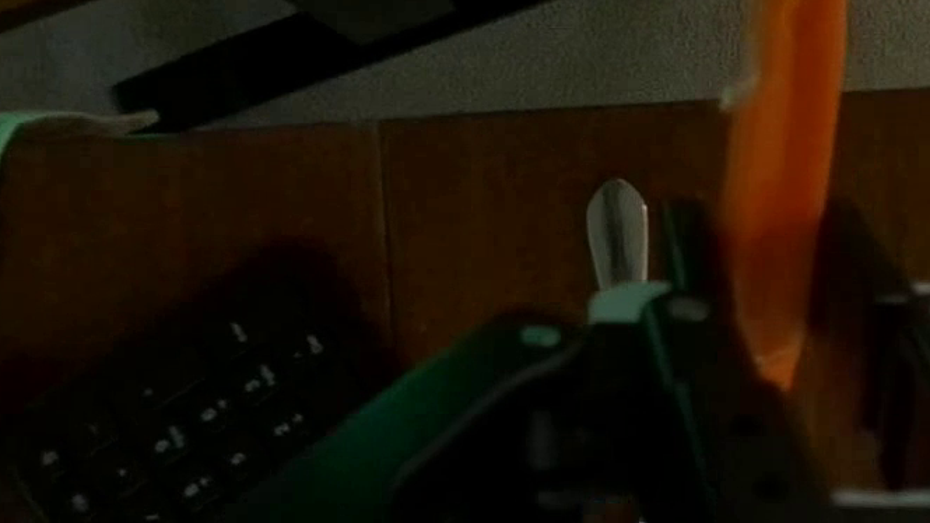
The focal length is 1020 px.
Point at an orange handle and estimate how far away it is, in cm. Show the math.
Pixel: (788, 112)
Edges: (732, 124), (835, 135)
Apparent size = √((835 - 732)² + (135 - 124)²) = 104 px
Actual size ≈ 1.6 cm
Distance = focal length × actual size / apparent size = 1020 × 1.6 / 104 = 15.7 cm
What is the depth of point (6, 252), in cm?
39.2
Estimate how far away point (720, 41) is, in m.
1.178
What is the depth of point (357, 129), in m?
0.400
